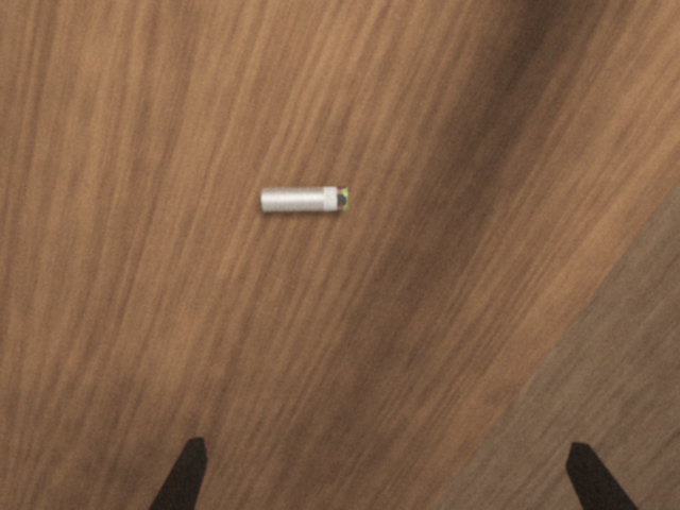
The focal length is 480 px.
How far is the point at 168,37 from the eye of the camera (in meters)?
0.330

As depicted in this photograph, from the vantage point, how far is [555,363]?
1.206m

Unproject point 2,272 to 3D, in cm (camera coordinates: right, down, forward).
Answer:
(-28.4, 1.5, 40.4)

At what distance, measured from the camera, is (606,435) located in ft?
4.297

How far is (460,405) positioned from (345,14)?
1.189 feet

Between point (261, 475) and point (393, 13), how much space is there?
1.487 feet

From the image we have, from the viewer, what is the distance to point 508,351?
0.445m

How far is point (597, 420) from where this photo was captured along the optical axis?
128.7 cm

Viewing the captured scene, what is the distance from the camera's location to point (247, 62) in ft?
1.108

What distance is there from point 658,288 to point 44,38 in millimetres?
1252

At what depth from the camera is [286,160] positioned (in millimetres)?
368

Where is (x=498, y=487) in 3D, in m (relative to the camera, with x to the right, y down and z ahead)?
(0.460, 0.672, 1.389)

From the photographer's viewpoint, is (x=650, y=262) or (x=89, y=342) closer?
(x=89, y=342)

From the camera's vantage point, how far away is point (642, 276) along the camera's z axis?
1.105 meters

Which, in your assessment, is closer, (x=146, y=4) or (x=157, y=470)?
(x=146, y=4)

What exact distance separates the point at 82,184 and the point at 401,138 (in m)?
0.249

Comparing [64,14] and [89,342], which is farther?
[89,342]
